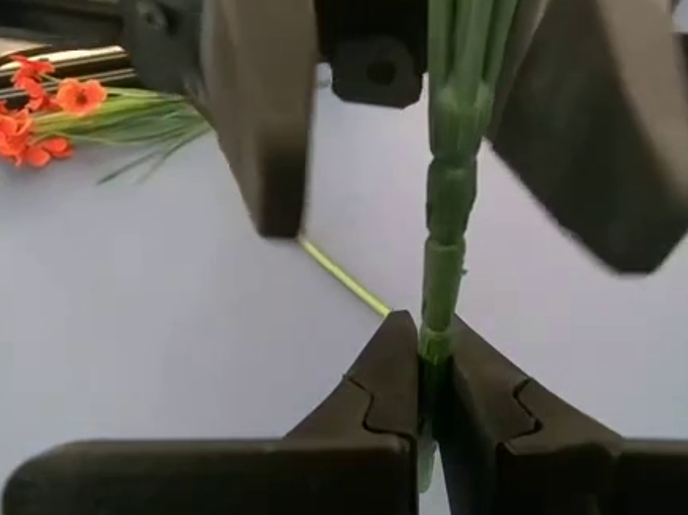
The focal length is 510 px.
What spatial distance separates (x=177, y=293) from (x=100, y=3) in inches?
9.41

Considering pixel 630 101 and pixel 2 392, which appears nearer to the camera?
pixel 630 101

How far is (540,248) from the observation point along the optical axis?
0.333 m

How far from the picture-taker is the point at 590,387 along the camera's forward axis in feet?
0.854

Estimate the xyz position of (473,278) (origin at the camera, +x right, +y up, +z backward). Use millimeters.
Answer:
(82, -13, -321)

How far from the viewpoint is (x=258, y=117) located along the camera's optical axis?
0.211ft

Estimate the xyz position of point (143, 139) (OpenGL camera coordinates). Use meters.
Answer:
(-0.180, 0.106, -0.472)

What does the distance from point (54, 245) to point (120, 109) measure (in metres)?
0.135

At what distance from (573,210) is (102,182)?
427 millimetres

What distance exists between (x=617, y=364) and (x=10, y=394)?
1.098ft

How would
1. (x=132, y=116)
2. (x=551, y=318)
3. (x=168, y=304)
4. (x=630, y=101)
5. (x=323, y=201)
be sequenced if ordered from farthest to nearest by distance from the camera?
(x=132, y=116)
(x=323, y=201)
(x=168, y=304)
(x=551, y=318)
(x=630, y=101)

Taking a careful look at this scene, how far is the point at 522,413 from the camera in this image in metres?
0.064

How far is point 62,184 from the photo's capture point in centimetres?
43.7

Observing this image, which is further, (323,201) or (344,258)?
(323,201)

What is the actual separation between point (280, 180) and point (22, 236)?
40.0 centimetres

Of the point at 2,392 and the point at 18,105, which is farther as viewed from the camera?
the point at 18,105

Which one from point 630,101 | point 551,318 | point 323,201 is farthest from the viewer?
point 323,201

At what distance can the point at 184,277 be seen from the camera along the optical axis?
34.8 cm

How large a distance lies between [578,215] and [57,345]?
1.055 ft

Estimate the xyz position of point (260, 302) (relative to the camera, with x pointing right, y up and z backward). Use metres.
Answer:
(-0.052, -0.028, -0.326)

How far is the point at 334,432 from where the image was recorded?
0.060 metres

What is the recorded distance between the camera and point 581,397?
257mm

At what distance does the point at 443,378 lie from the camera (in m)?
0.085
